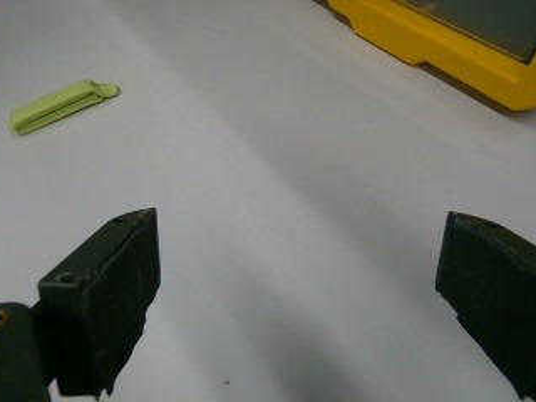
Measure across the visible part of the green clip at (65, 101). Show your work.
Real size ≈ 6.3 cm
Opposite edges: (10, 125), (107, 84)
Size in pixels = √((107 − 10)² + (125 − 84)²) = 105 px
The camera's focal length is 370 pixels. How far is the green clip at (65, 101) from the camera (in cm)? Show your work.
Depth = focal length × real size / size in pixels = 370 × 6.3 / 105 = 22.2 cm
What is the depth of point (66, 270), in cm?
6.3
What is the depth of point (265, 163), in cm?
19.8
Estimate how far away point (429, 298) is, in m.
0.151
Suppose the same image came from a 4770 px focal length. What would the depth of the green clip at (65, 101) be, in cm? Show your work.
Depth = focal length × real size / size in pixels = 4770 × 6.3 / 105 = 286.2 cm
